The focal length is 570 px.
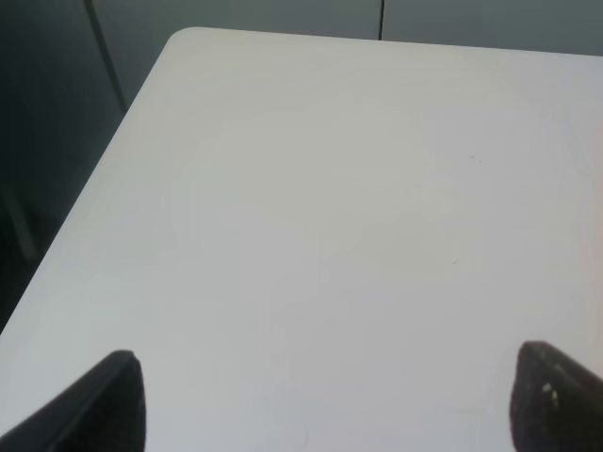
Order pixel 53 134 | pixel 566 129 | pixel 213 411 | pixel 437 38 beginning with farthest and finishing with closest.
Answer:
pixel 53 134 > pixel 437 38 > pixel 566 129 > pixel 213 411

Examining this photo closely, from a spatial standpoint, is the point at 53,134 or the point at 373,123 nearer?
the point at 373,123

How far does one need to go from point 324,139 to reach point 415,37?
1.016ft

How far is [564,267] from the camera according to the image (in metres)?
0.440

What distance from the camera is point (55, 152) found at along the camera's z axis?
1041mm

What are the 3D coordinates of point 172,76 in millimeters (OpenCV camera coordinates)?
(-132, -152, 598)

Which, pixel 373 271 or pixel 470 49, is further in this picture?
pixel 470 49

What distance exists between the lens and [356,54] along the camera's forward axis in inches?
24.32

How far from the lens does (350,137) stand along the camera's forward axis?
1.755ft

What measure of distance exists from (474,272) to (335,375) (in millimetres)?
137

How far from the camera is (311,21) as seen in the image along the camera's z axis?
766 millimetres

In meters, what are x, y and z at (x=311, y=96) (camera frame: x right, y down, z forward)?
(0.011, -0.127, 0.574)

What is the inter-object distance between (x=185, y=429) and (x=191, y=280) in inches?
4.48

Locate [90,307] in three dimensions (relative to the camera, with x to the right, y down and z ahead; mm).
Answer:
(-152, 62, 420)

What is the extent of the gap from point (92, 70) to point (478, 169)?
634mm

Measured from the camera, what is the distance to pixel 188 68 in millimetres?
607

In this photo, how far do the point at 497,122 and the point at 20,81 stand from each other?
2.445 ft

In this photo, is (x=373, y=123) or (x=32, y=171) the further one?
(x=32, y=171)

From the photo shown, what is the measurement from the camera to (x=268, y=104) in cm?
56.7

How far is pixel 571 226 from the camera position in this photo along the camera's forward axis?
18.32 inches

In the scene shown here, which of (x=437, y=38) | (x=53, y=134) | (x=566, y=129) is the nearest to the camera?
(x=566, y=129)

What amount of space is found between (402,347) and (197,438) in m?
0.148

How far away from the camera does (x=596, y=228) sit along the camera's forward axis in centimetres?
46.4
